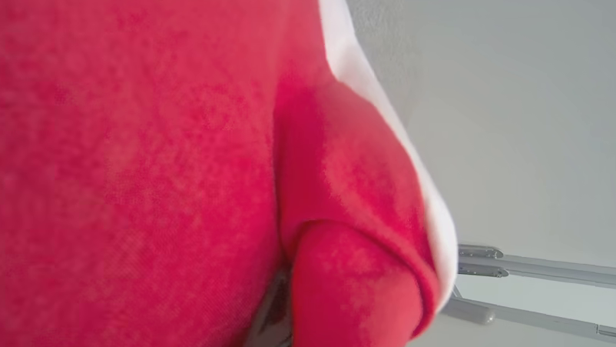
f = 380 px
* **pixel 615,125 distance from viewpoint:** 19.7 inches
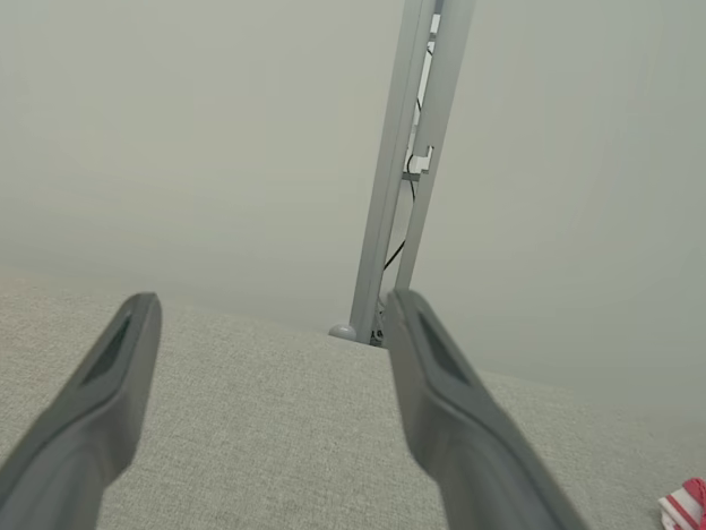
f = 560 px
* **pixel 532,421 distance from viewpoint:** 16.9 inches
